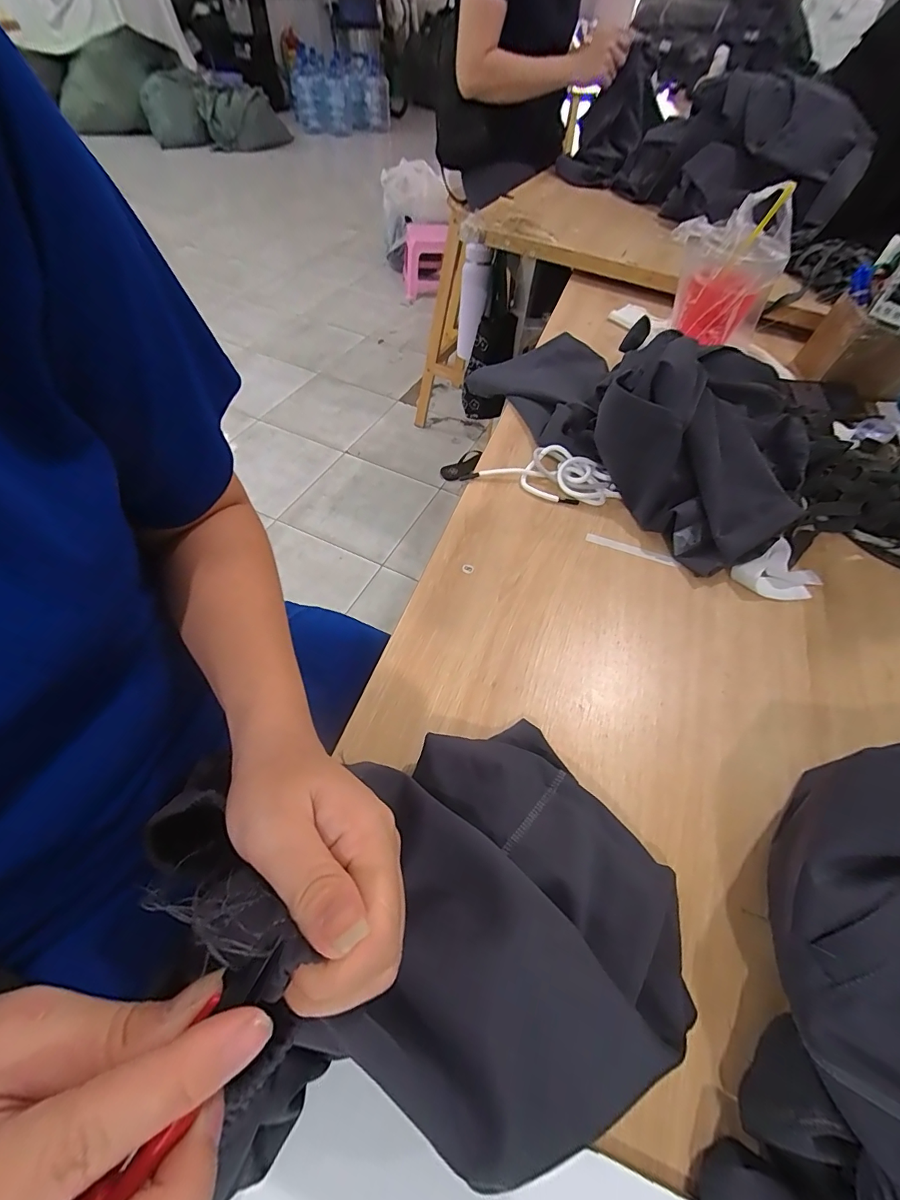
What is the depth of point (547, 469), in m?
0.498
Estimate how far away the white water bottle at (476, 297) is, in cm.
113.2
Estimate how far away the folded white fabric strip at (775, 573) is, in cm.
44.8
